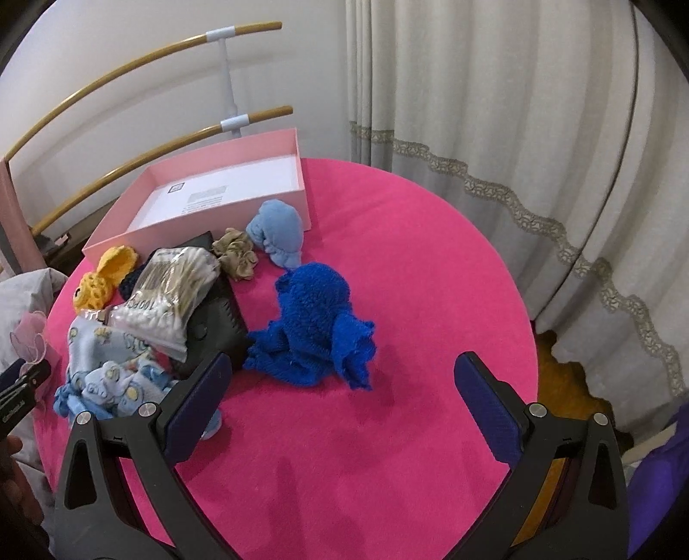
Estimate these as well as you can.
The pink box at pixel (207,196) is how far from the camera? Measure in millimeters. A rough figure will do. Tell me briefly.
About 339 millimetres from the camera.
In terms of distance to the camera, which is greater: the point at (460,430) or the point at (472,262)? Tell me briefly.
The point at (472,262) is deeper.
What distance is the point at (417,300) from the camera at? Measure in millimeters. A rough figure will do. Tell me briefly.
It's roughly 208 millimetres from the lens.
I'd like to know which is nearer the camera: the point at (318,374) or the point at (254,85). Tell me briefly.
The nearer one is the point at (318,374).
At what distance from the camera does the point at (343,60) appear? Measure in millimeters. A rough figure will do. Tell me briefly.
1285 millimetres, roughly.
